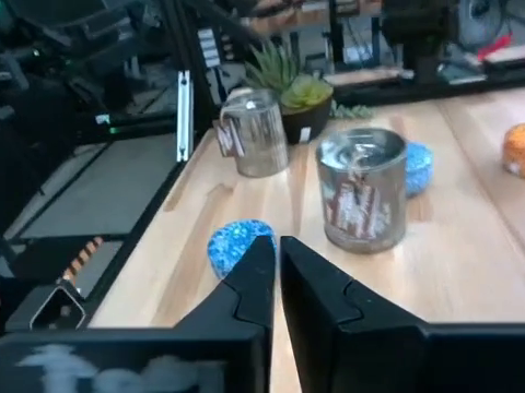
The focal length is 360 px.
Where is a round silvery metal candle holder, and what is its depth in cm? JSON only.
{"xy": [361, 154], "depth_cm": 30.2}
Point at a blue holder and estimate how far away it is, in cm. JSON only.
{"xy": [232, 239], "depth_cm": 31.6}
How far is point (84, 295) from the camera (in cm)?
35.2
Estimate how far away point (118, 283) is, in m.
0.361
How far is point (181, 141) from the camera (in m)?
0.569
